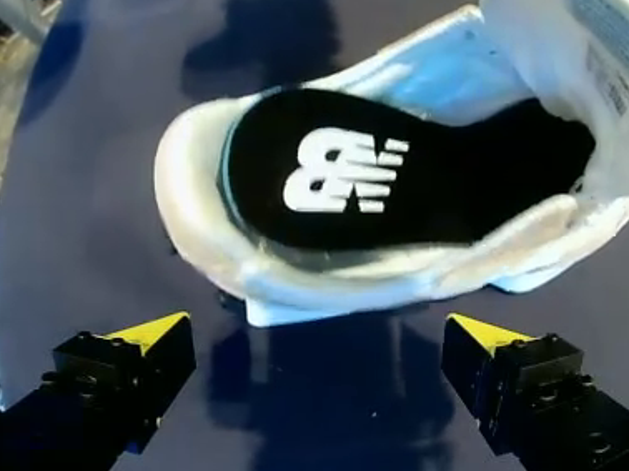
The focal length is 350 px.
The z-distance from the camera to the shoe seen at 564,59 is 83 millimeters.
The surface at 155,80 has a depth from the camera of 231 millimeters.
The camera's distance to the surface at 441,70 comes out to 119 millimeters.
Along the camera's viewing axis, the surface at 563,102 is 107 millimeters out.
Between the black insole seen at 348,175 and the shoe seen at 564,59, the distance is 89 millimeters.
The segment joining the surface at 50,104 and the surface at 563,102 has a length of 373 millimeters.
